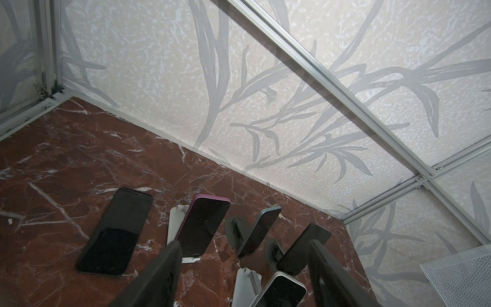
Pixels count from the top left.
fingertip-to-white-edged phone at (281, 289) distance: 0.274 m
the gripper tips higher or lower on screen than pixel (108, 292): higher
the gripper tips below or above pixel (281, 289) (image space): above
